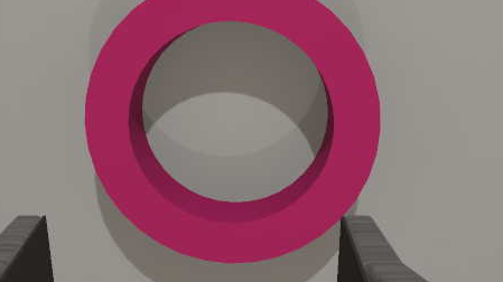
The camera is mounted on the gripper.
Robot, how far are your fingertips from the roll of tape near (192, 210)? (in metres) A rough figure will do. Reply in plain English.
0.10 metres from the fingertips.

